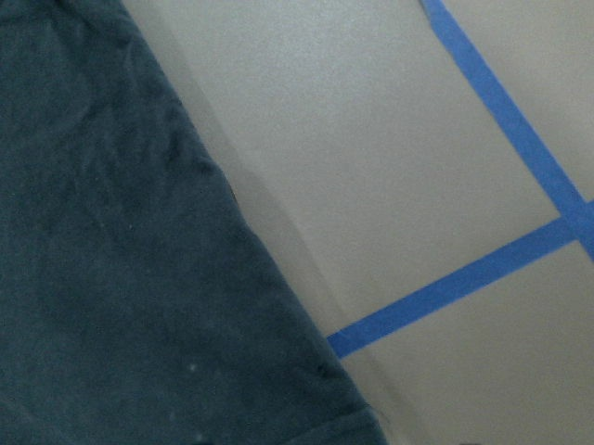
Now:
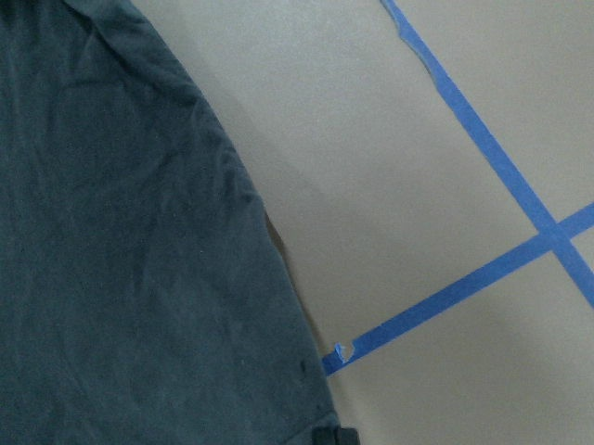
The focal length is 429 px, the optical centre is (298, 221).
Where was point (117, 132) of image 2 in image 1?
[39, 77]
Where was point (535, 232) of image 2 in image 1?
[557, 215]
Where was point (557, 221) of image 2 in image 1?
[586, 200]
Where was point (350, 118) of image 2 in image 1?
[320, 64]
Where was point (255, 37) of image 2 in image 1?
out of view
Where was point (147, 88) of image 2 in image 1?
[78, 26]
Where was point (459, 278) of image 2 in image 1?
[451, 271]
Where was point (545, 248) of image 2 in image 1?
[568, 236]
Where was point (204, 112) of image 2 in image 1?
[142, 54]
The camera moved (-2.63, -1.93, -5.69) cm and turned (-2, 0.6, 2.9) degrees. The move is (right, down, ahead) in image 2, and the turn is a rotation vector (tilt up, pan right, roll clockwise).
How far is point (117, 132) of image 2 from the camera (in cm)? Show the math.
In image 1: (39, 77)
Lens distortion: small
Without the rotation = (39, 77) rotated by (2, -0.6, -2.9) degrees = (22, 73)
Parallax in x = 22 - 117 = -95 px
Pixels from centre = 22 - 298 = -276 px
Depth = (focal length * move right - pixels from centre * move ahead) / parallax = (429 * (-2.63) - (-276) * (-5.69)) / (-95) = (-1128.27 - 1570.44) / (-95) = -2698.71 / (-95) = 28.4 cm
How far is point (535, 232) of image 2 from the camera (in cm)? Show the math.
In image 1: (557, 215)
Lens distortion: small
Without the rotation = (557, 215) rotated by (2, -0.6, -2.9) degrees = (550, 187)
Parallax in y = 187 - 232 = -45 px
Pixels from centre = 187 - 221 = -34 px
Depth = (focal length * move down - pixels from centre * move ahead) / parallax = (429 * (-1.93) - (-34) * (-5.69)) / (-45) = (-827.97 - 193.46) / (-45) = -1021.43 / (-45) = 22.7 cm
